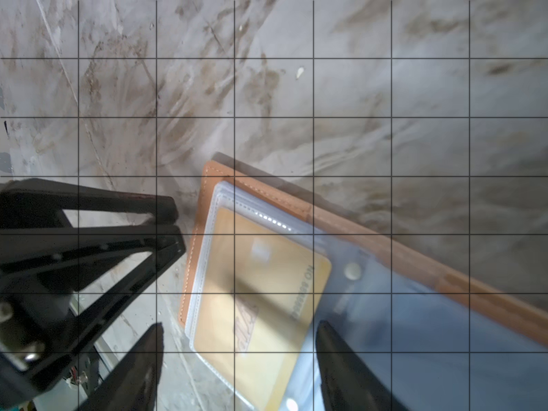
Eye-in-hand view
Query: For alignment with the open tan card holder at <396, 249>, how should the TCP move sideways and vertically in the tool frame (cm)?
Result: I'd say 5.4 cm right and 4.0 cm up.
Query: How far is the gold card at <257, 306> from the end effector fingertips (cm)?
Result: Around 1.5 cm, I'd say.
